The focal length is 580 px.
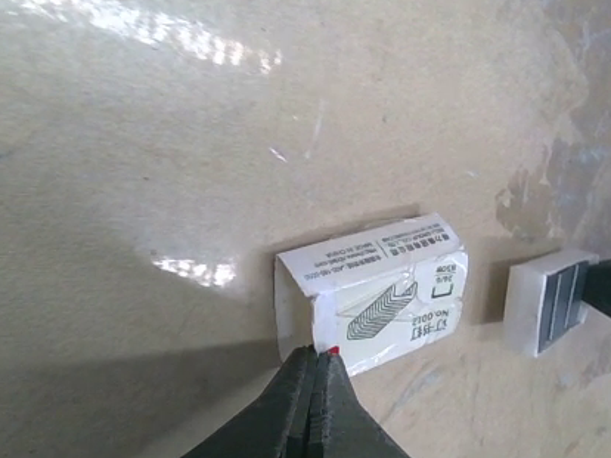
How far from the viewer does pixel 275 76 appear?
136 millimetres

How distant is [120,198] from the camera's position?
12.2cm

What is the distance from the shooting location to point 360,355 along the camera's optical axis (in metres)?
0.151

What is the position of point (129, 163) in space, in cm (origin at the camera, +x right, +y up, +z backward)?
(-3.6, 1.3, -12.1)

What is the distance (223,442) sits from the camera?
8.5 centimetres

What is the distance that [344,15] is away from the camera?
143 mm

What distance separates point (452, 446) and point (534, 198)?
0.324 feet

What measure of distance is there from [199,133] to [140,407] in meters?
0.064

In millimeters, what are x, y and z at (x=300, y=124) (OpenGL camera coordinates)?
(-1, 25, -143)

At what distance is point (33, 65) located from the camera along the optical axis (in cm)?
10.8

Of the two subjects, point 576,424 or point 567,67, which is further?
point 576,424

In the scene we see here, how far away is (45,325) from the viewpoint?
118 millimetres

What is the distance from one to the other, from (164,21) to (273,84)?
0.091 feet

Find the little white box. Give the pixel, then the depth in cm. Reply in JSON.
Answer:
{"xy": [377, 291], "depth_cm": 14.6}

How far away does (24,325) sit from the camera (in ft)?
0.379

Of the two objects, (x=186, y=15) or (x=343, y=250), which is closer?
(x=186, y=15)

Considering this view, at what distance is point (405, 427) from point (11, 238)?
137 mm
